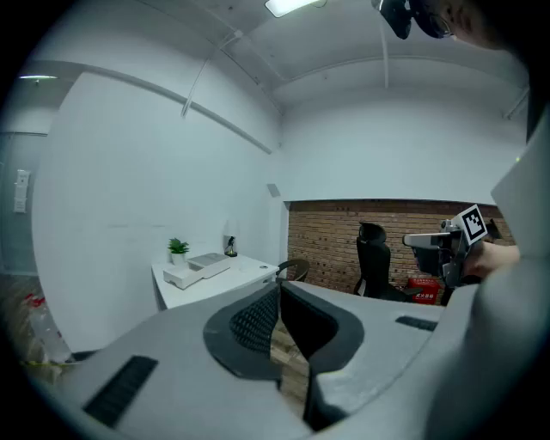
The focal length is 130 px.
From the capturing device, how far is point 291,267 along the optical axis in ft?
6.433

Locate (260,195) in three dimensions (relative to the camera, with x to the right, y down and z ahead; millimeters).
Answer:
(-204, -327, 1748)

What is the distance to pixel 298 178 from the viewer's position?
1758 mm

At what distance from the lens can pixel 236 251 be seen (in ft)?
4.716

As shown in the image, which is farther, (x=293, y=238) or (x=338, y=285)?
(x=293, y=238)

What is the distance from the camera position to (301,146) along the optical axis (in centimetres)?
174.7

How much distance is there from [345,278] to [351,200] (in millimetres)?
1018

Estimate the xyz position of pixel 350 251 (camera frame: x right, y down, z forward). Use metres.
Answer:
(0.952, 0.410, 1.509)

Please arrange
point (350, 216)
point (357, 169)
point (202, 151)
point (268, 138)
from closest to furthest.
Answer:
1. point (202, 151)
2. point (357, 169)
3. point (350, 216)
4. point (268, 138)

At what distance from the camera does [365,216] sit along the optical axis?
142.2 centimetres

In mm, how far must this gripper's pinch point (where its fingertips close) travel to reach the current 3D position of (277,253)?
1822

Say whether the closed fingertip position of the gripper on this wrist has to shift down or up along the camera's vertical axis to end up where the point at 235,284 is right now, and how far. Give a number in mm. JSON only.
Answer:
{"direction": "down", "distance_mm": 333}

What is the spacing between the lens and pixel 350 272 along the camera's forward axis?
1489 mm

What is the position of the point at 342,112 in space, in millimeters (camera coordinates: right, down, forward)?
(941, -1518, 1407)

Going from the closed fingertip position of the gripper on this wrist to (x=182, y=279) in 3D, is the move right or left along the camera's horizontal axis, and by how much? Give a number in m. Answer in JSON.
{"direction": "left", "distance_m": 0.482}

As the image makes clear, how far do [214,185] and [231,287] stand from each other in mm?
949

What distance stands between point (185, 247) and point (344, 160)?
6.347ft

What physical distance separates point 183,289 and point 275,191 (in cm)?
159.5

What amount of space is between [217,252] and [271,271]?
24.73 inches

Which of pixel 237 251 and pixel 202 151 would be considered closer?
pixel 202 151

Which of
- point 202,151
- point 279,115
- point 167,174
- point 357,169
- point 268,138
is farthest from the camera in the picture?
point 279,115

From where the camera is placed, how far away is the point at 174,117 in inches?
30.00

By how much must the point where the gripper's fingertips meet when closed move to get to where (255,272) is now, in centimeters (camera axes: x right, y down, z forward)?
(-15.5, 33.8, 79.4)

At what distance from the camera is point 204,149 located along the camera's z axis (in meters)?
1.053

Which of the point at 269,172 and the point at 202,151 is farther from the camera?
the point at 269,172

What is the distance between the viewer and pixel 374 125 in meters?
1.192

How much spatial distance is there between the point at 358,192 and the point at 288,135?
1402 mm
